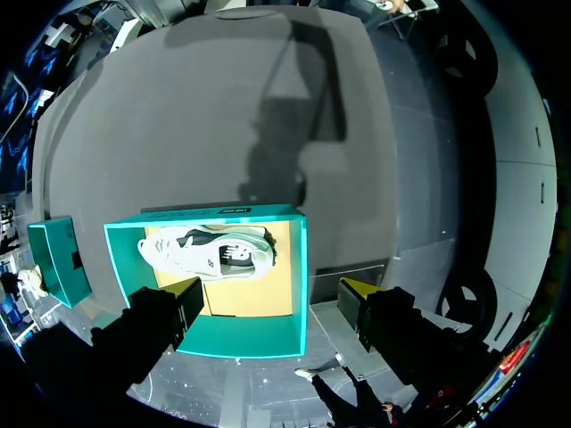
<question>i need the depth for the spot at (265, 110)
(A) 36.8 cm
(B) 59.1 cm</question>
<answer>A</answer>
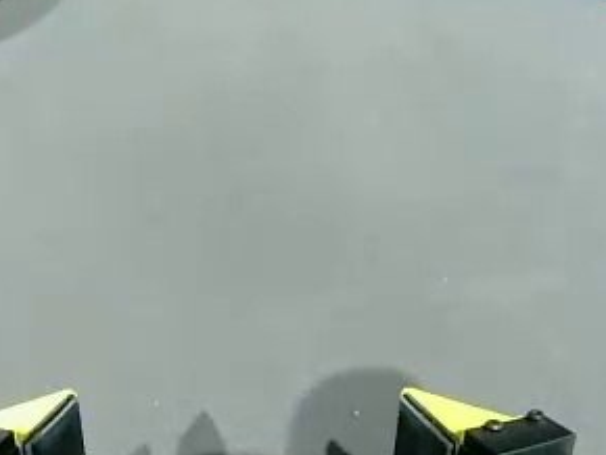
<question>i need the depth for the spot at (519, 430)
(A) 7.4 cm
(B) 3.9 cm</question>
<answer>A</answer>
